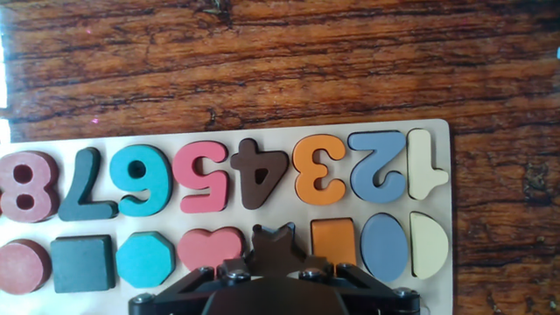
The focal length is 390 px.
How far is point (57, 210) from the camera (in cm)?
25.3
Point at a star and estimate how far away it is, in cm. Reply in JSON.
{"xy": [276, 243], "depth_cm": 21.9}
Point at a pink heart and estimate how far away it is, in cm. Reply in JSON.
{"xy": [211, 249], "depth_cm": 24.9}
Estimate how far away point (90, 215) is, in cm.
24.9
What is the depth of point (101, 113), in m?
0.26
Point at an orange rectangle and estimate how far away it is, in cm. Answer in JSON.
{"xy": [333, 241], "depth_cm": 24.8}
